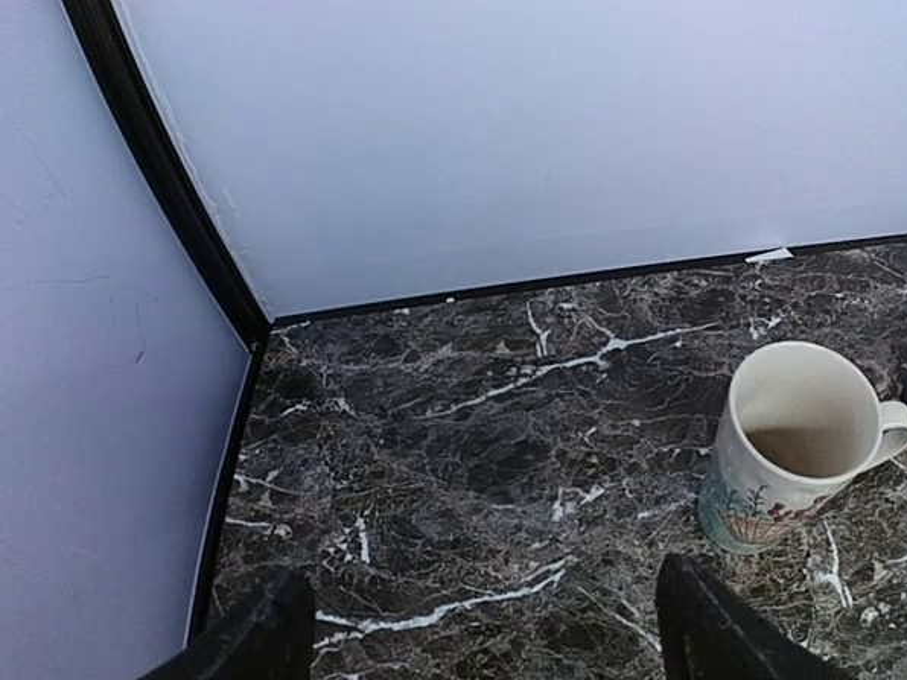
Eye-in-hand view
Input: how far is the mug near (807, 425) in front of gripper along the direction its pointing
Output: 17.0 cm
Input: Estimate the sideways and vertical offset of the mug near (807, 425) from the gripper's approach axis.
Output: Right by 21.0 cm / down by 9.2 cm
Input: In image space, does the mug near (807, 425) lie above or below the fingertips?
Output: Above
